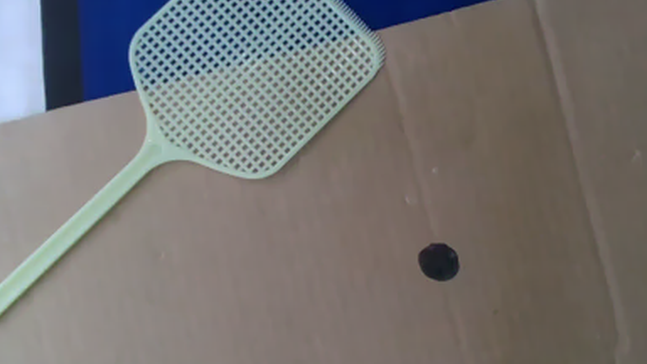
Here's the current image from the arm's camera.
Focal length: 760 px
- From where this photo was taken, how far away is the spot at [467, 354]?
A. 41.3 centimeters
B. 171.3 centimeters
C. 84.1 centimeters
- A
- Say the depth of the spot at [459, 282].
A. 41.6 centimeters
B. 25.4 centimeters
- A
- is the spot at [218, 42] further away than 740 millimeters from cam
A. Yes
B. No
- B
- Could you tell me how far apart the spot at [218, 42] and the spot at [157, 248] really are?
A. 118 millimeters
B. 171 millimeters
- A
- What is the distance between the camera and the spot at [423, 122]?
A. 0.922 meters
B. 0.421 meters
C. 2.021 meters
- B
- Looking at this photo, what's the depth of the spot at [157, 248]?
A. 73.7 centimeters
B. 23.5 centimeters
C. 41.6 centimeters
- C
